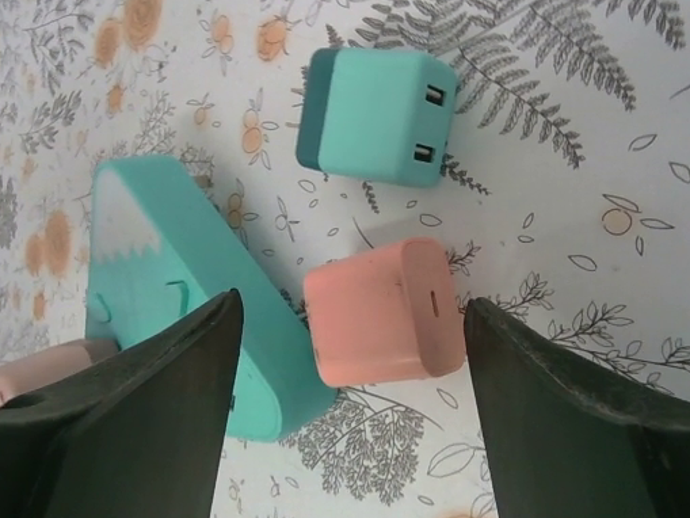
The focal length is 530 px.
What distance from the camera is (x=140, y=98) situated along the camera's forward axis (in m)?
0.299

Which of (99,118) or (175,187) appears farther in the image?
(99,118)

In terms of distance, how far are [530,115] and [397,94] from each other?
40 mm

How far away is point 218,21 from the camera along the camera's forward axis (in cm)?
25.2

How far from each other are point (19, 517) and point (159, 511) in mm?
35

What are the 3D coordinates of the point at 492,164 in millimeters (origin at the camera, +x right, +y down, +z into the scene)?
(46, -29, 164)

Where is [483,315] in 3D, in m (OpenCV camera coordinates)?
(0.033, 0.014, 0.129)

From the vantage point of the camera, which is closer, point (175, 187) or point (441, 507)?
point (441, 507)

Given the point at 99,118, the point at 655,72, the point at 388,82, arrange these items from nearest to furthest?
the point at 655,72 → the point at 388,82 → the point at 99,118

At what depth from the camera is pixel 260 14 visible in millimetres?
232

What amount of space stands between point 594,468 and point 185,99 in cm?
25.8

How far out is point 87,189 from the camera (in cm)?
34.3

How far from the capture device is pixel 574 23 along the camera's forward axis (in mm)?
147

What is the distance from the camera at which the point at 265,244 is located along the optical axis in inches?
9.19

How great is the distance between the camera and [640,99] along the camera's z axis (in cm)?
13.6

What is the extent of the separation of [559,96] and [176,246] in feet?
0.465

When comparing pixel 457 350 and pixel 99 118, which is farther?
pixel 99 118

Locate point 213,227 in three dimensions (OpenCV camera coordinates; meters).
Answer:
(-0.054, -0.013, 0.218)

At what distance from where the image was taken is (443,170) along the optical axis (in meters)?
0.175

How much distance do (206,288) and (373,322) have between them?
6.9cm

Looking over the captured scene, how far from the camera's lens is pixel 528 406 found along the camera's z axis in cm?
9.4

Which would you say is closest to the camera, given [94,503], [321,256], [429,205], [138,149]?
[94,503]

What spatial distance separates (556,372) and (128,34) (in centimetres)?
30.9
